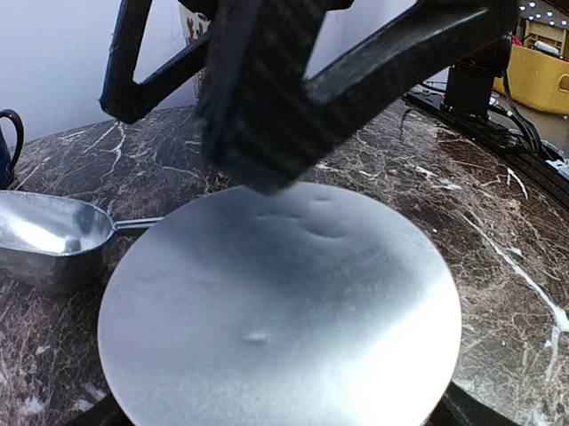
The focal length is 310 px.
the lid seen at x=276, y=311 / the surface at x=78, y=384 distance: 10.6cm
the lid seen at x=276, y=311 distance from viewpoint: 6.1cm
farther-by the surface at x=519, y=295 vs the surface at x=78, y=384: 3.2cm
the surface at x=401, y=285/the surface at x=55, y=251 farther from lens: The surface at x=55, y=251
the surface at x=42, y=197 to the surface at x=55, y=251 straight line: 3.3cm
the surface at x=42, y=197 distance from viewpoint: 13.8cm
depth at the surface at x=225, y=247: 7.4cm
